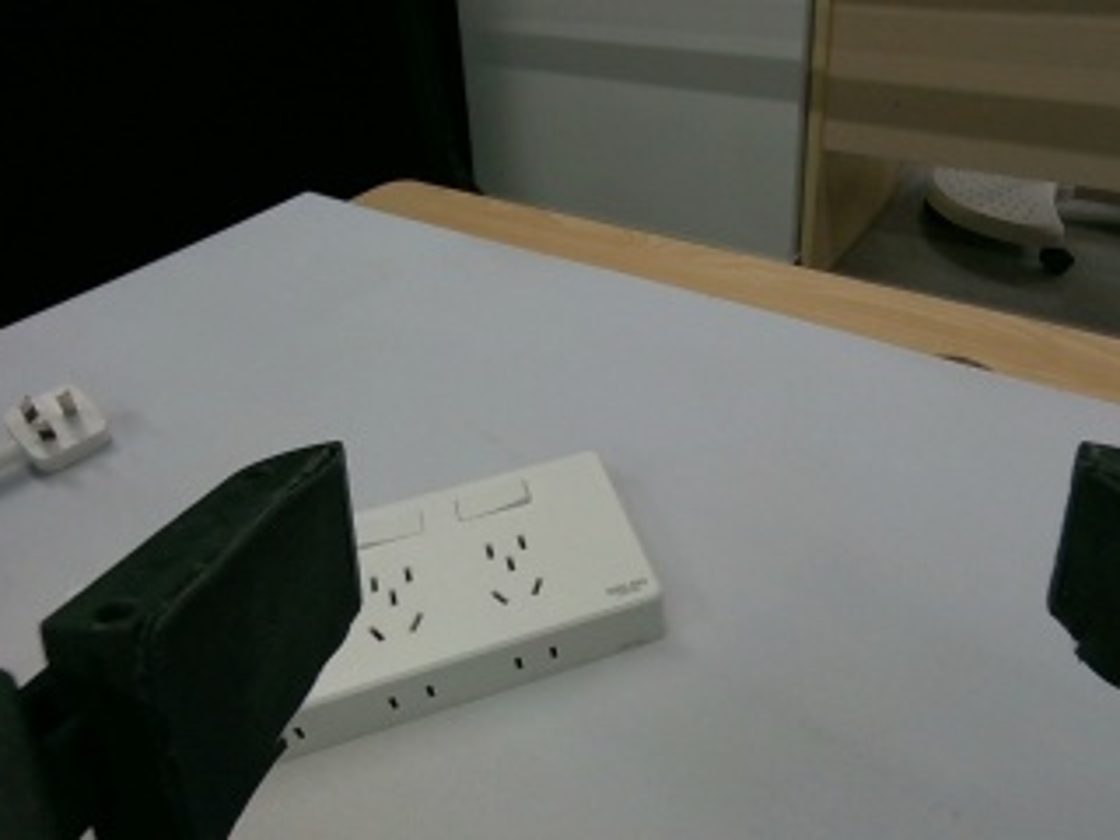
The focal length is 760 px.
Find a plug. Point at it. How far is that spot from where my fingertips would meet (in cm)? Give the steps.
Where the fingertips would meet: at (692, 464), depth: about 11.2 cm
Plug: at (54, 421), depth: about 38.0 cm
Ahead = object depth - fingertip depth = 38.0 - 11.2 = 26.8 cm
Right of the fingertips: about -30.0 cm
Down from the fingertips: about -0.5 cm
Distance = sqrt(ahead^2 + right^2 + down^2) = sqrt(26.8^2 + (-30.0)^2 + (-0.5)^2) = 40.2 cm
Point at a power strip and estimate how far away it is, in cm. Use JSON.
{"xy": [505, 575], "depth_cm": 28.0}
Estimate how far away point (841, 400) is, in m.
0.385
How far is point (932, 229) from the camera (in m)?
1.863
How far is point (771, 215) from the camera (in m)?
1.578
